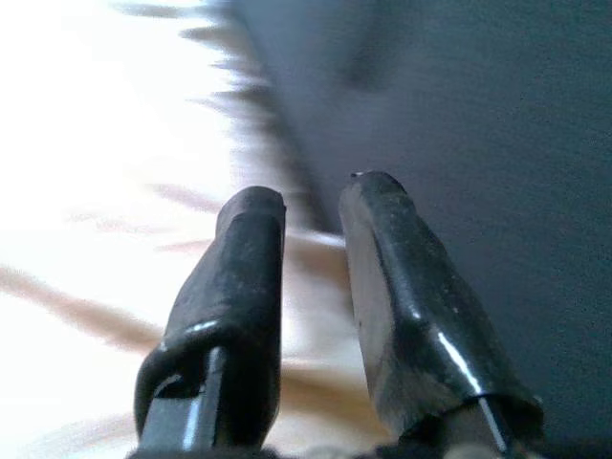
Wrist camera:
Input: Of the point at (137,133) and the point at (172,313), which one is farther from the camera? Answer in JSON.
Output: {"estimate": "point at (137,133)"}
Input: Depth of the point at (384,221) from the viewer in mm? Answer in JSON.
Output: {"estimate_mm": 72}
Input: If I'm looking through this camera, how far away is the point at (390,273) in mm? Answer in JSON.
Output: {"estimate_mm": 62}
